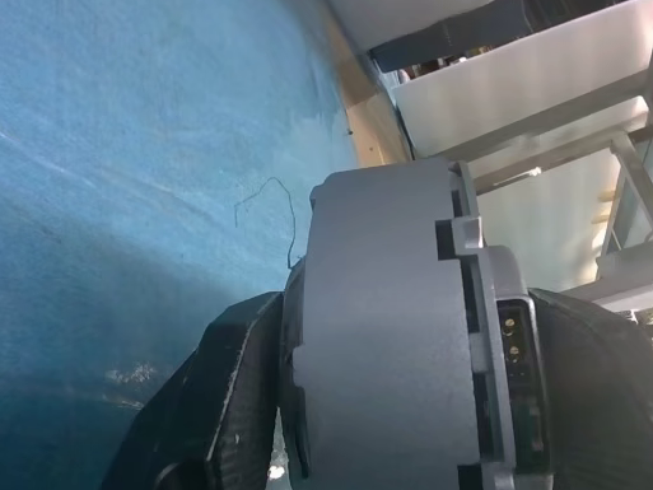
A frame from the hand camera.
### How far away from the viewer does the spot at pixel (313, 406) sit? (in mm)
79 mm

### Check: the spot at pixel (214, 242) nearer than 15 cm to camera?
no

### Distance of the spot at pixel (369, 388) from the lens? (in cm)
7.7 cm

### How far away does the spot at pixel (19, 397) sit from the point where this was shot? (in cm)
9.9 cm

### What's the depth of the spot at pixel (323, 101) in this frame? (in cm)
43.5 cm

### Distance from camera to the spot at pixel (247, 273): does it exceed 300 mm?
no

